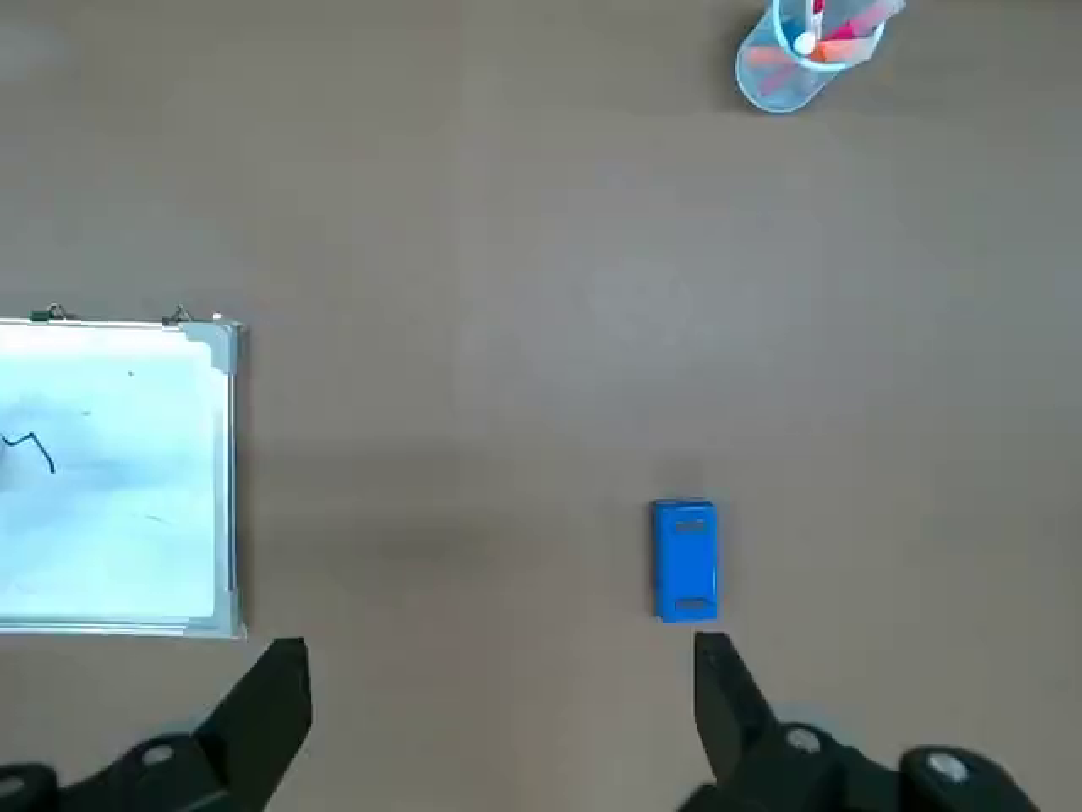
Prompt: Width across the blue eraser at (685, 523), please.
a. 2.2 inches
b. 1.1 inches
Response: a

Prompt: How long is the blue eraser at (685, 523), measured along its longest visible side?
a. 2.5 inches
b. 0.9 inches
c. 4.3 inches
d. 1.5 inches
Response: c

